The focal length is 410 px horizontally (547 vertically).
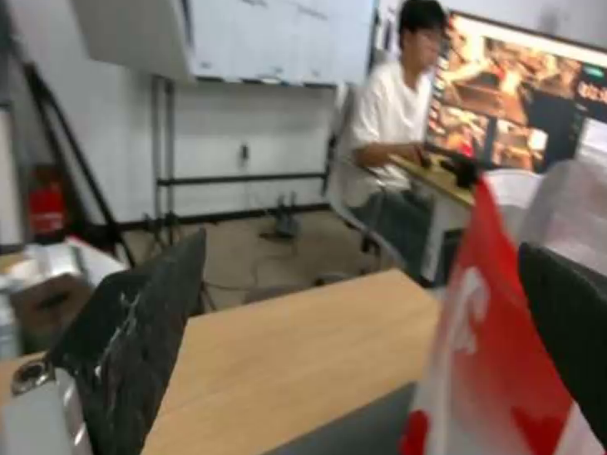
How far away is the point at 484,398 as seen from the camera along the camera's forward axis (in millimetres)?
315

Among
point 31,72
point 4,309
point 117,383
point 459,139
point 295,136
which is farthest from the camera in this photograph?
point 295,136

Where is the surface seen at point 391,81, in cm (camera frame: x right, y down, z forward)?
(44.6, -55.4, 205.7)

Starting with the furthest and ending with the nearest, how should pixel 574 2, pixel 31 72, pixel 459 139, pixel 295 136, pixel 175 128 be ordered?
pixel 574 2, pixel 295 136, pixel 175 128, pixel 31 72, pixel 459 139

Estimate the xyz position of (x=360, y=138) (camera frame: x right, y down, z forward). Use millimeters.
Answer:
(286, -334, 2030)

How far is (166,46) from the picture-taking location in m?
1.480

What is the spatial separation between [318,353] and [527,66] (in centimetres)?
118.4

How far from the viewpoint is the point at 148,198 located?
2.831 metres

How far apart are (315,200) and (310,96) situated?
66.4 cm

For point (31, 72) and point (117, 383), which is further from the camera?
point (31, 72)

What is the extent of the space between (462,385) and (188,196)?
109.23 inches

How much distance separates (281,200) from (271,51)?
900mm

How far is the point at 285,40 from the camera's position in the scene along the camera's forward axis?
9.336 feet

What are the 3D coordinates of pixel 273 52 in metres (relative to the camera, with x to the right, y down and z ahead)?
(-0.196, -0.891, 2.817)

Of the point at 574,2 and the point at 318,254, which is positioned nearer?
the point at 318,254

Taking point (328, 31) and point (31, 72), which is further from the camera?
point (328, 31)

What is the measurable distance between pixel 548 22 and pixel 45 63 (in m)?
4.605

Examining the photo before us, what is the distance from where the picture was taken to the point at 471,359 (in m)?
0.319

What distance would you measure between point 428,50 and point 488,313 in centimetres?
191.8

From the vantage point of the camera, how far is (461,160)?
1428mm

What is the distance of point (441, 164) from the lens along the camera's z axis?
177.6cm

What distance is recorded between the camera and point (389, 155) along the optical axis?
187.4 centimetres

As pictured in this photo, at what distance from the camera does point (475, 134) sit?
1413mm
